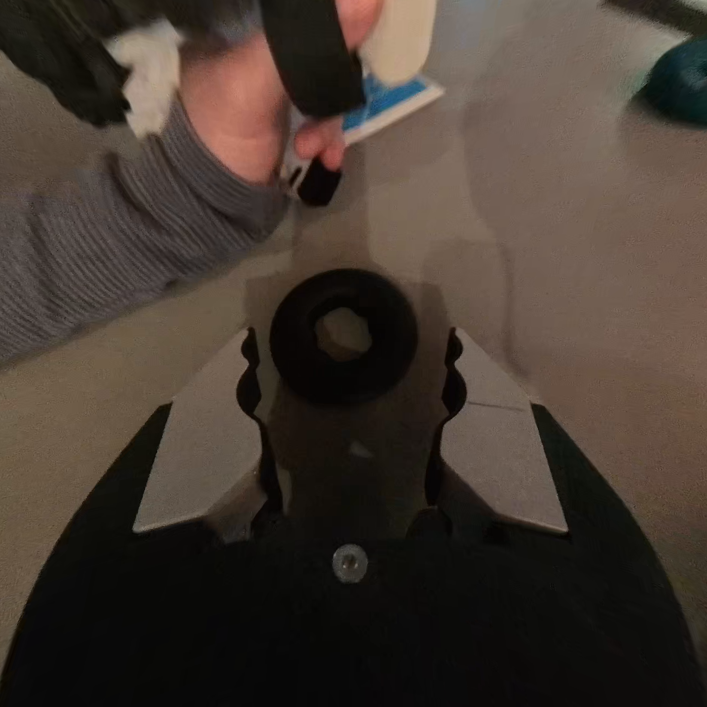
* **camera depth of the spot at pixel [619, 218]:** 0.184 m
* **the spot at pixel [6, 571] depth:** 0.139 m
* **closer one (the spot at pixel [481, 202], the spot at pixel [172, 404]):** the spot at pixel [172, 404]
